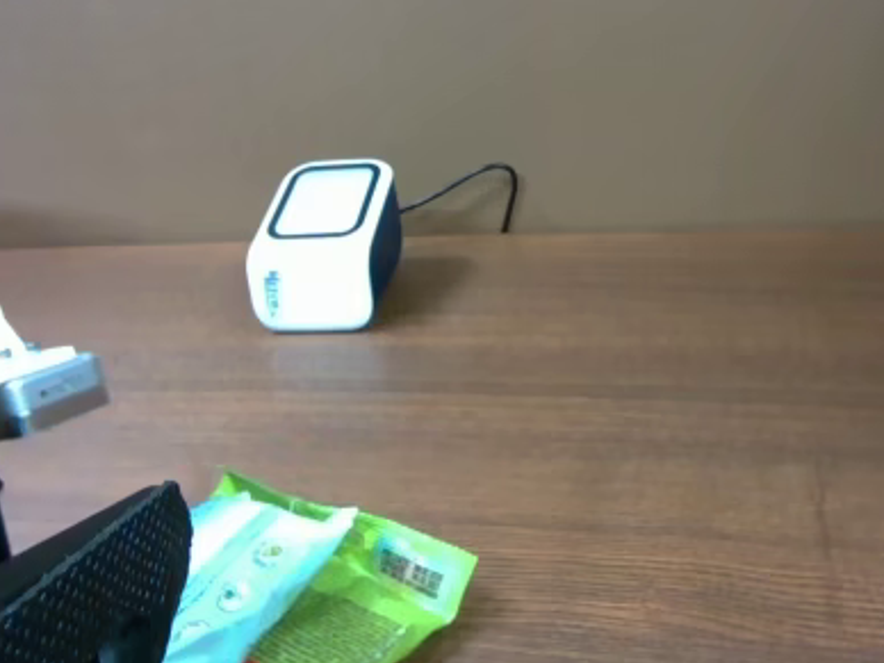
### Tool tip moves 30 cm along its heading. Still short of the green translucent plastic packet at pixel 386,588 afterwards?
no

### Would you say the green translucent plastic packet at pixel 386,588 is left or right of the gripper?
left

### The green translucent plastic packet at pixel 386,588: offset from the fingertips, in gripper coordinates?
6.3 cm to the left, 16.7 cm down and 13.4 cm forward

